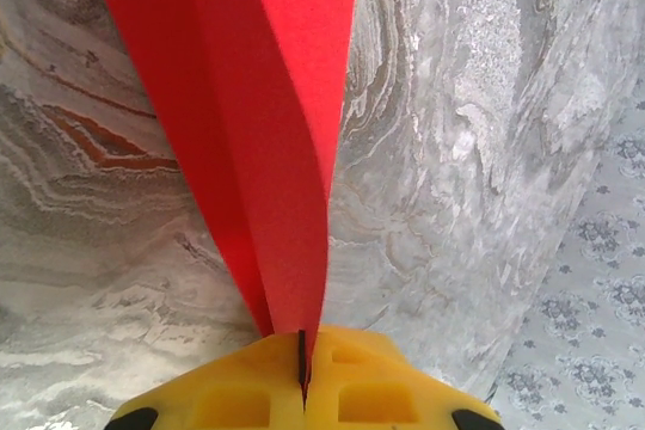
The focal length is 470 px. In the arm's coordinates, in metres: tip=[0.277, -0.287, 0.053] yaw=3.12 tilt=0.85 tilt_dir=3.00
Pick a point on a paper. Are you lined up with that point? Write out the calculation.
Paper: at (266, 75)
Going straight down, the gripper lands at: (182, 270)
Offset right in the picture ≈ 0.015 m
Offset up in the picture ≈ 0.049 m
Picture right, in the arm's axes = (cos(yaw), sin(yaw)) = (cos(3.12), sin(3.12)) = (-1.000, 0.022)
Picture up, in the arm's axes = (-sin(yaw), cos(yaw)) = (-0.022, -1.000)
Move = offset right × picture right + offset up × picture up = 0.015 × (-1.000, 0.022) + 0.049 × (-0.022, -1.000) = (-0.016, -0.049) m
Goal = tip + move = (0.277, -0.287) + (-0.016, -0.049) = (0.261, -0.336) m
Length of the move = √((-0.016)² + (-0.049)²) = 0.052 m
Lined up (within 0.02 m)? 0.052 ≥ 0.02, so no
